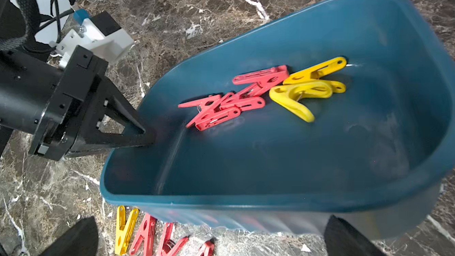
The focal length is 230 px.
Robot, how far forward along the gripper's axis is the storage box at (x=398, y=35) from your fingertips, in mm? 90
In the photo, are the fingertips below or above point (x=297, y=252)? above
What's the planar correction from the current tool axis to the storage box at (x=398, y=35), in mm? right 123 and up 54
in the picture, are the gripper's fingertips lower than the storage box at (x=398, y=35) yes
